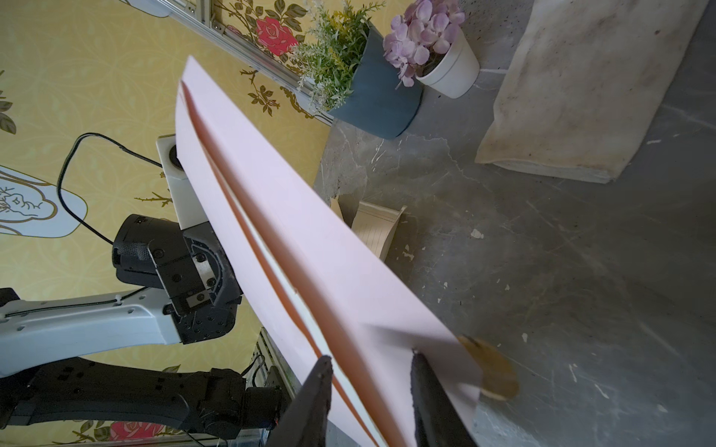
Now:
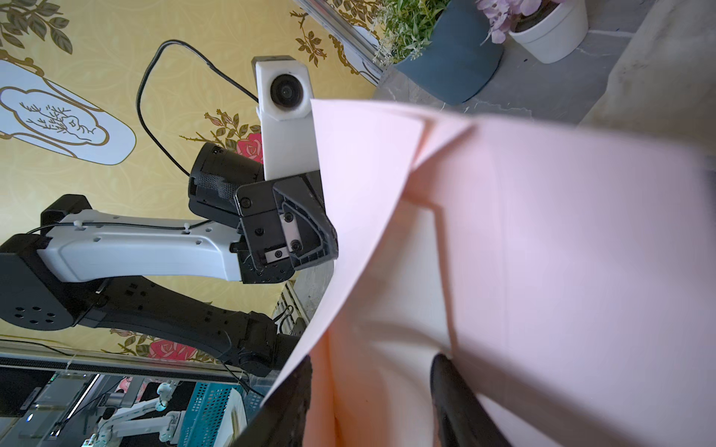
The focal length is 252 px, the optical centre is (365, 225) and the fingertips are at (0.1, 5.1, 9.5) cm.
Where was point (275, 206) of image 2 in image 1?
[187, 251]
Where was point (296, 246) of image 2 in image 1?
[211, 283]
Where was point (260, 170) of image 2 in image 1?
[178, 227]
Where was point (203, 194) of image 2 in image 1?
[128, 262]
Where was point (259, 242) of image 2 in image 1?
[178, 287]
